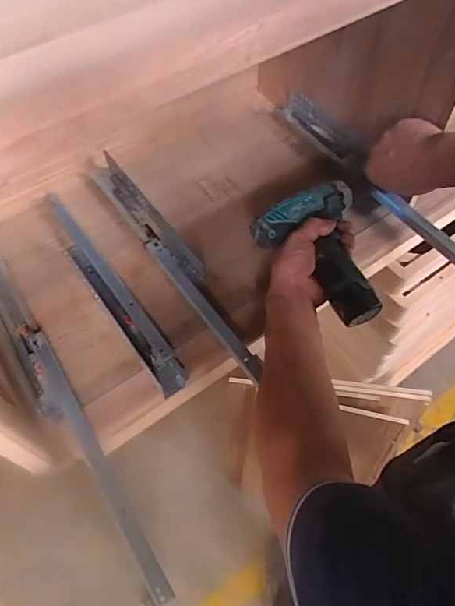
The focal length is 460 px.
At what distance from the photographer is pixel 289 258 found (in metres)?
0.539

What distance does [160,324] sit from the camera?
570 millimetres

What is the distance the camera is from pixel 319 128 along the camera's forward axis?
2.455 feet

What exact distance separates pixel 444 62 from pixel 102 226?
1.600 feet

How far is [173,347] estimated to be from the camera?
55.4cm

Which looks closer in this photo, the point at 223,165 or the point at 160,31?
the point at 160,31

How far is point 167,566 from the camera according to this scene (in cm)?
127.6

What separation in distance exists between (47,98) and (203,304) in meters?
0.377

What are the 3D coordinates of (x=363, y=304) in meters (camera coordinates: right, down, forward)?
(0.159, 0.002, 0.532)

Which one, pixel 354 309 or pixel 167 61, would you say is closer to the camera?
pixel 167 61

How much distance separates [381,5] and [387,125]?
1.148 ft

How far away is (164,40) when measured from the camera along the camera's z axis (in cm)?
23.7

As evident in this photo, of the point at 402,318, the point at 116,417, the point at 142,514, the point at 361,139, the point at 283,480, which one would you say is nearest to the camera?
the point at 283,480

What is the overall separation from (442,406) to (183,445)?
93.9 cm

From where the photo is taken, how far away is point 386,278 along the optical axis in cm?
76.4

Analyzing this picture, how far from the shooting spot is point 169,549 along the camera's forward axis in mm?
1300

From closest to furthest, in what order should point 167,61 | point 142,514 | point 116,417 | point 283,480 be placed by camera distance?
point 167,61
point 283,480
point 116,417
point 142,514

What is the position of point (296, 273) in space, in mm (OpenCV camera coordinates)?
(81, -34, 537)

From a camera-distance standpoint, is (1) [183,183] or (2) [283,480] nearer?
(2) [283,480]

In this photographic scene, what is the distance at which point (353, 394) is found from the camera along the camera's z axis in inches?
41.83

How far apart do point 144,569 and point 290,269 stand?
34.5cm

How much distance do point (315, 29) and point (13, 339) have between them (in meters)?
0.477

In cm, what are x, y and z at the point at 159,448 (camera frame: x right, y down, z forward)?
(-20.0, 42.5, 133.4)
